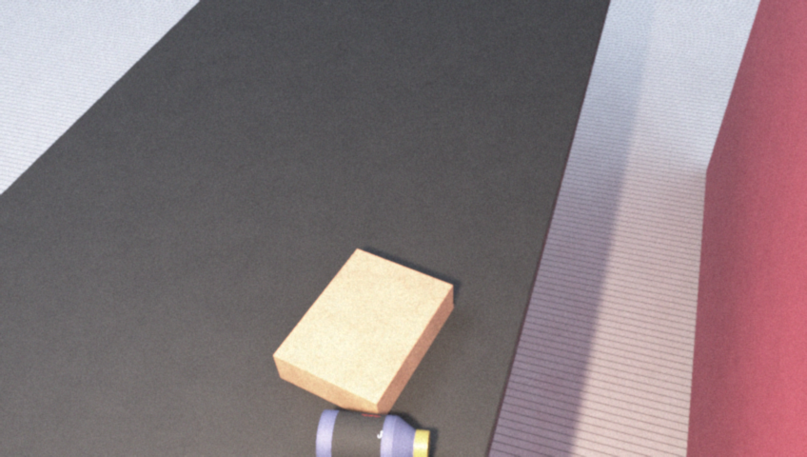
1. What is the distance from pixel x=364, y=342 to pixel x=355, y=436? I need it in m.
0.116
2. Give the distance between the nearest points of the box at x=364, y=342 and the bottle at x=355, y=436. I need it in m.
0.005
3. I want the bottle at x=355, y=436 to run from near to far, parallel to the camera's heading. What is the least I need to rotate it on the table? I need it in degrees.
78
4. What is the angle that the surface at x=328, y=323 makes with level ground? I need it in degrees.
0
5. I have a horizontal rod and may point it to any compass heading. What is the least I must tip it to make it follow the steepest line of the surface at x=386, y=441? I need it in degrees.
25
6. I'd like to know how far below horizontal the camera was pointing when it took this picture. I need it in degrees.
46
